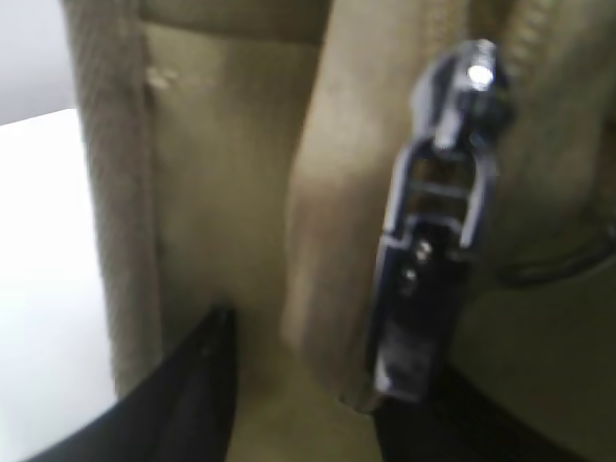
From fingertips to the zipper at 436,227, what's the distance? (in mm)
60
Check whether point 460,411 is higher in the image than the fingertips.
no
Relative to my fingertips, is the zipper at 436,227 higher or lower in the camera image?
higher
